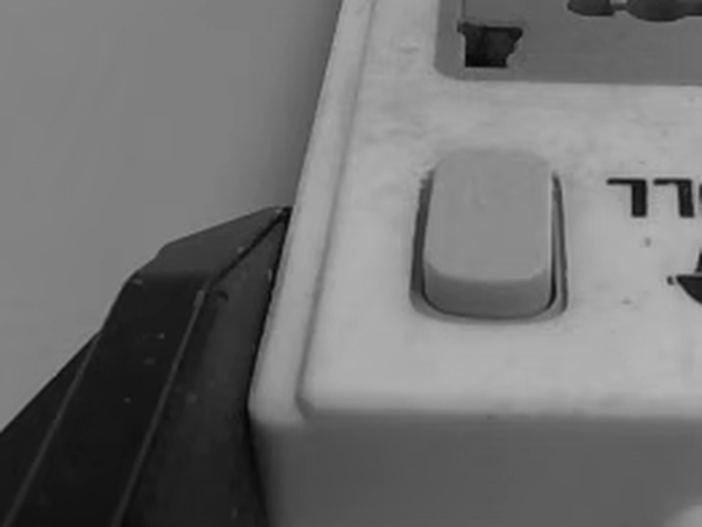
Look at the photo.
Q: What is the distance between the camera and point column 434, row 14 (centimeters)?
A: Approximately 12.0 cm
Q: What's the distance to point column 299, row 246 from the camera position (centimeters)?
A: Approximately 9.4 cm
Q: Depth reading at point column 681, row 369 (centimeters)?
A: Approximately 8.0 cm
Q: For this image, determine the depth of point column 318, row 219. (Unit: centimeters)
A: Approximately 9.7 cm
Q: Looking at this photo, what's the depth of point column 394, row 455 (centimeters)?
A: Approximately 8.3 cm
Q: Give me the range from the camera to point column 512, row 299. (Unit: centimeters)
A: Approximately 8.4 cm
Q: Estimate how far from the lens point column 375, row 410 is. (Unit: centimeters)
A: Approximately 8.0 cm
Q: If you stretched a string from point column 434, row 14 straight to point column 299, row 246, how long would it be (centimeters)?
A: Approximately 4.0 cm
